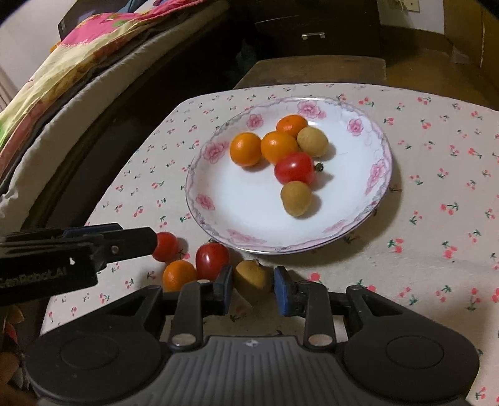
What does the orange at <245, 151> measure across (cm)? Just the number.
3.1
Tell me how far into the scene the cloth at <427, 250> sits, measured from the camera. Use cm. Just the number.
14.1
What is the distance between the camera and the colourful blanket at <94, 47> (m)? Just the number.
0.313
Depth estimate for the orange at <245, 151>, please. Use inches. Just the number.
8.6
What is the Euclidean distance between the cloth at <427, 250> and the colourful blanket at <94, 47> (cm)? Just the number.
64.5
